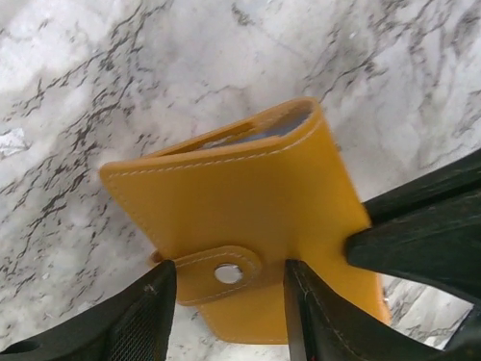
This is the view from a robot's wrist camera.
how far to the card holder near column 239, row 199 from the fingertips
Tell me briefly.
Looks like 3.4 cm.
